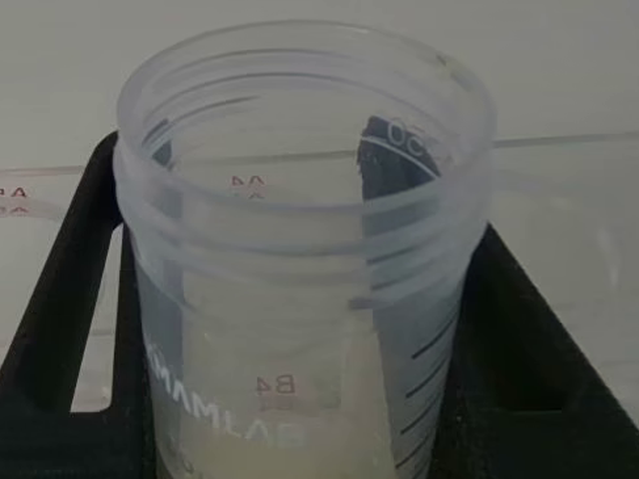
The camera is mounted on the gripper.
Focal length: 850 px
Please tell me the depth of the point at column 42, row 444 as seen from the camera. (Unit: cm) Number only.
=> 7.3
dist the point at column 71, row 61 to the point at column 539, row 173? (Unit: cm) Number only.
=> 14.4
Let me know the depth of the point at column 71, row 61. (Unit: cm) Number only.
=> 25.9
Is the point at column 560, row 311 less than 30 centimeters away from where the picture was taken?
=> yep
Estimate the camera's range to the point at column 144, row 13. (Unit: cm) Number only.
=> 27.5
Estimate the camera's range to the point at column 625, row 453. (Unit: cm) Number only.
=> 7.8
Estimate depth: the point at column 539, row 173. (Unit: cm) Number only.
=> 23.9
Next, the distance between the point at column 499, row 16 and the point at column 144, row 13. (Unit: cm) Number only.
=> 11.7
